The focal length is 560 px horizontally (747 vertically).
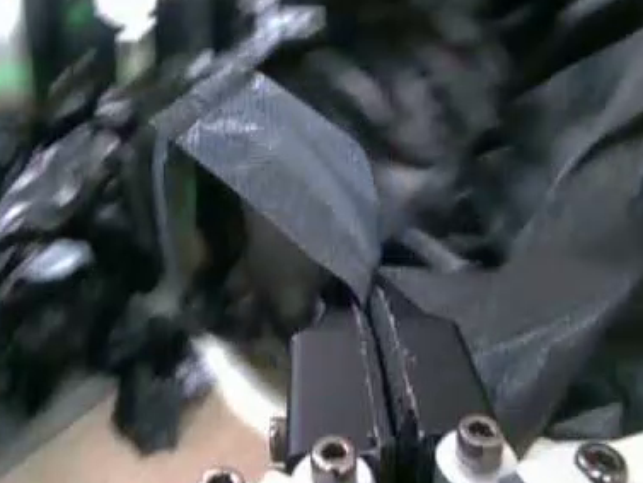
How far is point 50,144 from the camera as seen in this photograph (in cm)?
91.0

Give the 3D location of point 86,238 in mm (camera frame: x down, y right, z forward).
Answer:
(-4, -377, 874)

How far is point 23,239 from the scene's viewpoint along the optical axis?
0.82m

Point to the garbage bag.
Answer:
(306,173)

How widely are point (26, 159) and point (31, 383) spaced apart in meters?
0.28

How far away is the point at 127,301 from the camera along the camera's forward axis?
884 millimetres

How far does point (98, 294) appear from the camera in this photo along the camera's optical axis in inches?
33.19

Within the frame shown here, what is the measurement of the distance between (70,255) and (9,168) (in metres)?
0.20

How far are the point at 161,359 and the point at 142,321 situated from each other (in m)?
0.06

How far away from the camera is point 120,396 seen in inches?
31.95

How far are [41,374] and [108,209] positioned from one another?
0.22 m

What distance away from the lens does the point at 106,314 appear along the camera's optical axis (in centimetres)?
85.6

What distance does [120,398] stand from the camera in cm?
80.8

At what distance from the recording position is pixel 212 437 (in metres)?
0.79

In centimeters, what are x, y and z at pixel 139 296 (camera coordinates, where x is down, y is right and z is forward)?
(7.4, -32.9, 98.2)
